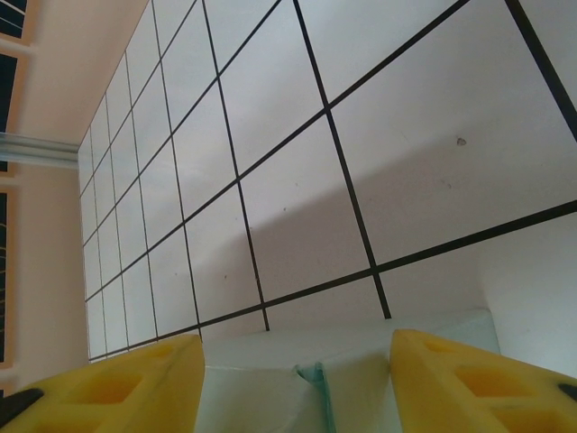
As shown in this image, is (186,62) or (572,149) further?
(186,62)

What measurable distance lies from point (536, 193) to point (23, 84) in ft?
2.350

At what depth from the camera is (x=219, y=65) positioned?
1.019ft

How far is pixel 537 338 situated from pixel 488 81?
10.4 centimetres

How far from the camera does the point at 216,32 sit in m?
0.316

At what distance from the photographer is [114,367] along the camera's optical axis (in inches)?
2.85

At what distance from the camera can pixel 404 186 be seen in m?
0.176

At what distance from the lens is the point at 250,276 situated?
26.8 centimetres

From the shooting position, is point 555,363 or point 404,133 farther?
point 404,133

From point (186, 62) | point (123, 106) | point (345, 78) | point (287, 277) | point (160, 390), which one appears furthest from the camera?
point (123, 106)

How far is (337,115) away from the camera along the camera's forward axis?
20.9 cm

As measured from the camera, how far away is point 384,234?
7.22 inches

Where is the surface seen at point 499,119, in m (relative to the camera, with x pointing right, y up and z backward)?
(0.086, 0.041, -0.145)

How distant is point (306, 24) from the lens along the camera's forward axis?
9.05 inches

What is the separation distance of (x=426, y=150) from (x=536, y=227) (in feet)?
0.187

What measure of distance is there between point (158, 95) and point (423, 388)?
1.384 feet

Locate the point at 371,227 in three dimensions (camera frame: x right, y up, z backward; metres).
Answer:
(0.044, -0.004, -0.189)
